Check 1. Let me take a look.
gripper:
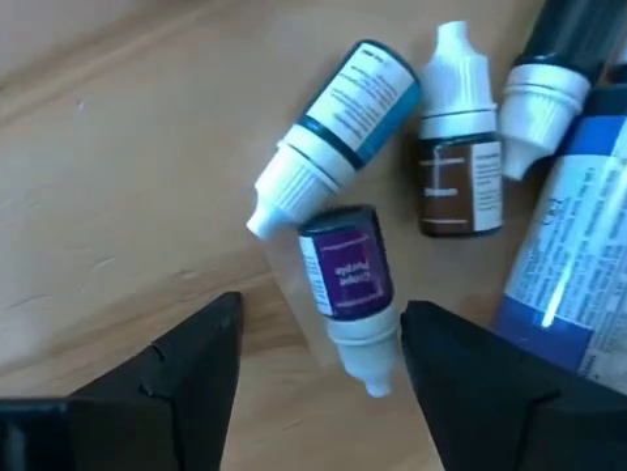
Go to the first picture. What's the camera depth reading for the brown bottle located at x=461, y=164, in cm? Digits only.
10.3
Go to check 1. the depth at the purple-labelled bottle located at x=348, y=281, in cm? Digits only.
9.9
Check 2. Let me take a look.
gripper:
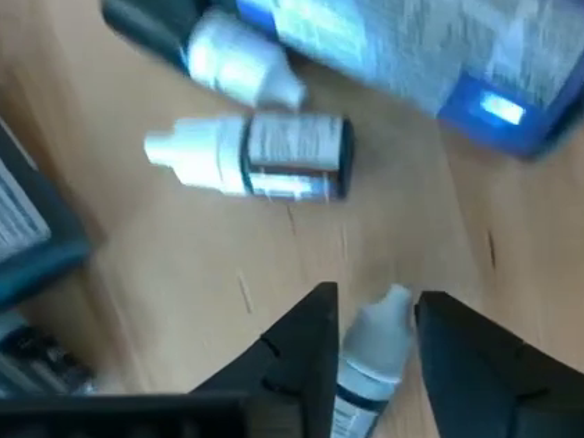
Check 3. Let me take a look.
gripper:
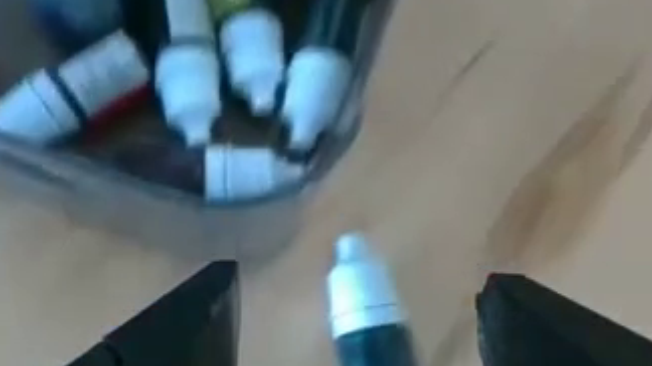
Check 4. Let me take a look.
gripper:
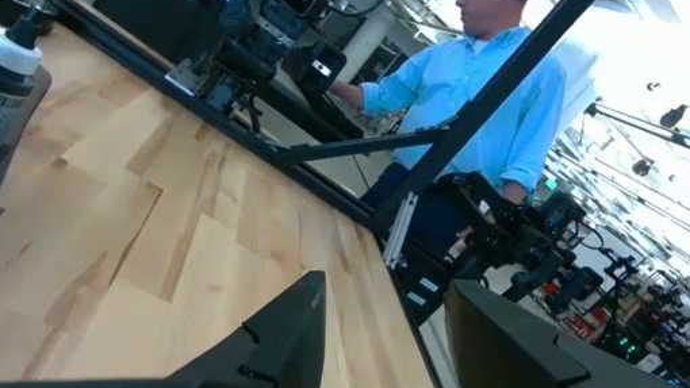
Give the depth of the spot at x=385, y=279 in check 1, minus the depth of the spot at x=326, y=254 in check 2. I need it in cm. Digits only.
-2.2
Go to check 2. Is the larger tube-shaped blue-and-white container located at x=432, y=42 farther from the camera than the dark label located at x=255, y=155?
nope
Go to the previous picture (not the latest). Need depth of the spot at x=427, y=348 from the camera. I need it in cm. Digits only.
18.1
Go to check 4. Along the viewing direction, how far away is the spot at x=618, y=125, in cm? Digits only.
370.6
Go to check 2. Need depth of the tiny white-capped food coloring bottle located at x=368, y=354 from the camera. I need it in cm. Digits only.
11.5
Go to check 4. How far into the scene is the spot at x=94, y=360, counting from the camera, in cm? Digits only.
21.4
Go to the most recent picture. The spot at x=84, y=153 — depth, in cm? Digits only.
33.5
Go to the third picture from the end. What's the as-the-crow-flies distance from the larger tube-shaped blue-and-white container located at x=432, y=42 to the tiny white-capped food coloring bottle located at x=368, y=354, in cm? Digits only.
7.6
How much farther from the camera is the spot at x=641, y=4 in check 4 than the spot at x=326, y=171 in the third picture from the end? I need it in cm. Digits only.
334.2
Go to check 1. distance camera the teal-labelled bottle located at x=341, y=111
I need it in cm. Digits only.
9.5
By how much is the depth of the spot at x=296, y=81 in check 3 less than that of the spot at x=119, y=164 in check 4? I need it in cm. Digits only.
16.8
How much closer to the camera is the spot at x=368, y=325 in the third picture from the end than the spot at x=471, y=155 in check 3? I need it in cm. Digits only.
8.9
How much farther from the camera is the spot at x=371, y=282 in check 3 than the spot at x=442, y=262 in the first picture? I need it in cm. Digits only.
4.4
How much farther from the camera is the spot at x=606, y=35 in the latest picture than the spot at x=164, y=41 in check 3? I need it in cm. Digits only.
349.7
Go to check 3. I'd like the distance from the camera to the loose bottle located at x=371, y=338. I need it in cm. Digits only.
16.3
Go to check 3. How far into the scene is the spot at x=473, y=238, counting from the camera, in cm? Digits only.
19.5
